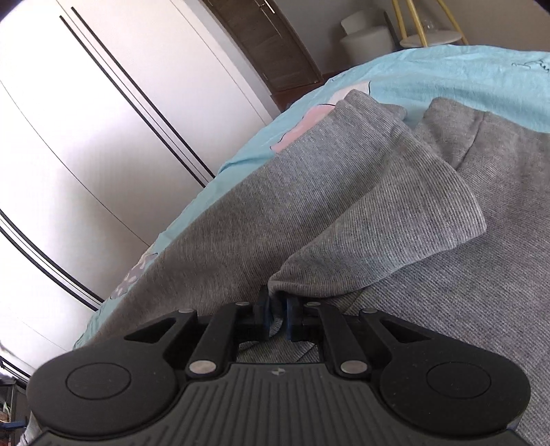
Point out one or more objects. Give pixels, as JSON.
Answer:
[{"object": "grey sweatpants", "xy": [344, 192]}]

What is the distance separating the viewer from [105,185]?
0.925 metres

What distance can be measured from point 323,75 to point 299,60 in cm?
28.9

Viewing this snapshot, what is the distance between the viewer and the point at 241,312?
0.305ft

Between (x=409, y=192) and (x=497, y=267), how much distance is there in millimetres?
53

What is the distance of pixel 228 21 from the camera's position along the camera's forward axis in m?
2.011

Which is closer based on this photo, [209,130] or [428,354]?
[428,354]

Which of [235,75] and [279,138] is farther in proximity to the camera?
[235,75]

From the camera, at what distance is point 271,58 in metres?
2.243

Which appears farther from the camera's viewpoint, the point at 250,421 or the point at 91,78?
the point at 91,78

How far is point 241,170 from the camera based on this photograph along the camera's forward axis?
34.4 centimetres

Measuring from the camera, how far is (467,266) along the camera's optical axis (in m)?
0.090

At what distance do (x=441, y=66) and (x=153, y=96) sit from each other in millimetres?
1090

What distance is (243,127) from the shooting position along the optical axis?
118.5 centimetres

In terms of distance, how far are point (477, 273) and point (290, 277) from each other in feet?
0.279

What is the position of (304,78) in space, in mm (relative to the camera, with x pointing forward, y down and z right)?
(2260, -1600, 245)

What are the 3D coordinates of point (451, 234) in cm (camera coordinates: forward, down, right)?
(8.6, 0.0, 6.8)

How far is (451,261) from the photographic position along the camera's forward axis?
94 millimetres
